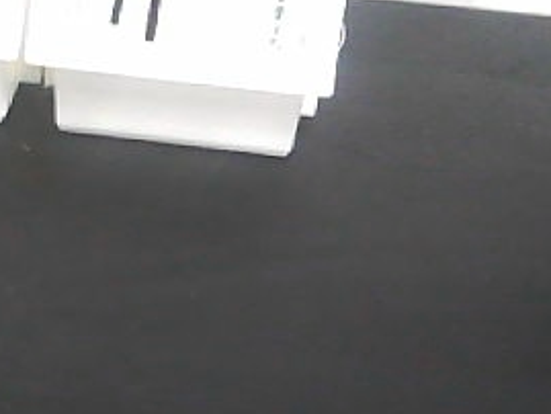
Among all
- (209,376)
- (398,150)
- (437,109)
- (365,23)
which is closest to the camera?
(209,376)

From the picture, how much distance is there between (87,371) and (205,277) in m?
0.08

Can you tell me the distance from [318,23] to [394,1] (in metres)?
0.23

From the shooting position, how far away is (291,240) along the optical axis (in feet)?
1.64

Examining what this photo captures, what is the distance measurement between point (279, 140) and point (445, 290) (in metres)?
0.12

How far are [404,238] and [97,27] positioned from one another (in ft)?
0.70

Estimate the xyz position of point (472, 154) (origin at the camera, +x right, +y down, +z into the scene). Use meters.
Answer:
(0.108, -0.029, 0.584)

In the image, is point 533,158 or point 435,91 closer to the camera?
point 533,158

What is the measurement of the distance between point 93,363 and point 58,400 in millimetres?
25

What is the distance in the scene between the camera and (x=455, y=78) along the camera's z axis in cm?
65.2

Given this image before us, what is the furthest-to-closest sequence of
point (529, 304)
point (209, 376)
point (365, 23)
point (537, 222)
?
point (365, 23) > point (537, 222) > point (529, 304) > point (209, 376)

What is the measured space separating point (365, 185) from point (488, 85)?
14.8cm

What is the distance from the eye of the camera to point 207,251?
48.4 centimetres

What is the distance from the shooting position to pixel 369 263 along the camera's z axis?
1.621 feet

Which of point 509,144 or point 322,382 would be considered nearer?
point 322,382

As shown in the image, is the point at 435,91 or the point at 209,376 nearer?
the point at 209,376

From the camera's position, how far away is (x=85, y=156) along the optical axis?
52.9 centimetres

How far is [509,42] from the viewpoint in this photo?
699 mm

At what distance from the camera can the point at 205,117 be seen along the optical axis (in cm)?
53.6

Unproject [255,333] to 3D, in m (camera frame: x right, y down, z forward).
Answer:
(-0.009, 0.055, 0.444)

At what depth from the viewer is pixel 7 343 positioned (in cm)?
41.6

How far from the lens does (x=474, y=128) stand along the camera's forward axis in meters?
0.61

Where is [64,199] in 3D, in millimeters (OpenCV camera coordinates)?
(-105, -4, 498)
